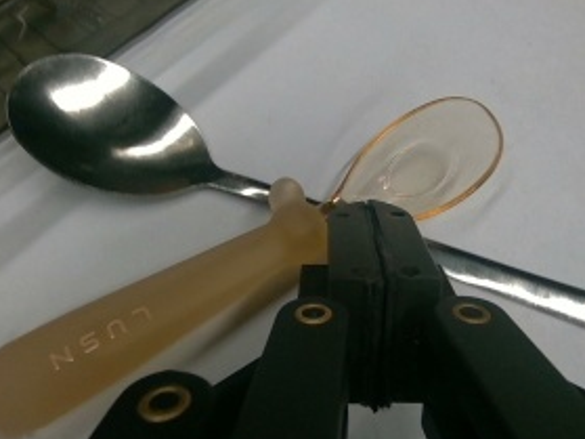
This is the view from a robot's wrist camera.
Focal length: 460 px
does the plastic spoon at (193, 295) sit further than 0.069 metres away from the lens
Yes
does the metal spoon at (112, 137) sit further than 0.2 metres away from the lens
No
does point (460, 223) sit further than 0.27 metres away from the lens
No
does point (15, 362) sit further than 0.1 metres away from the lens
No
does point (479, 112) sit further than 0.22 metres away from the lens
No
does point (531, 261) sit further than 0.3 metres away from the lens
No
